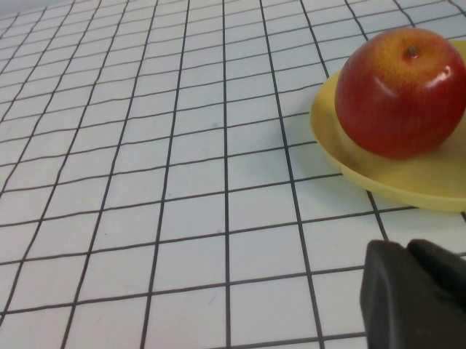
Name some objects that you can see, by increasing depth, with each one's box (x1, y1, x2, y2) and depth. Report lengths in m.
1. red apple: [335, 28, 466, 159], 0.260 m
2. yellow plate: [311, 73, 466, 212], 0.289 m

